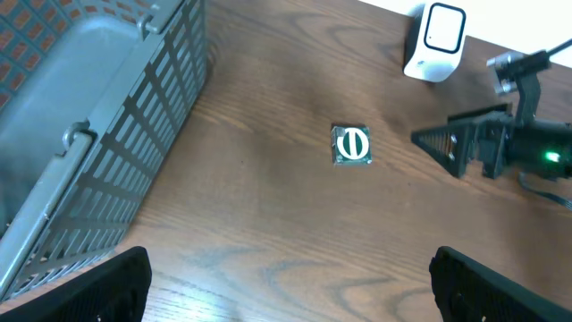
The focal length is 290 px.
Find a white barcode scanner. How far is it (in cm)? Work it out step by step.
Location: (435, 36)
Endpoints: (407, 35), (462, 48)
Size in the image = sqrt((462 - 407)**2 + (48 - 35)**2) = 57 px
Physical size ~ 10.3 cm
Depth = focal length * physical size / size in the image = 290 * 10.3 / 57 = 52.4 cm
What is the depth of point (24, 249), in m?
0.20
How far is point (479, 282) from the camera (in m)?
0.07
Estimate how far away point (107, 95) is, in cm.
24.2
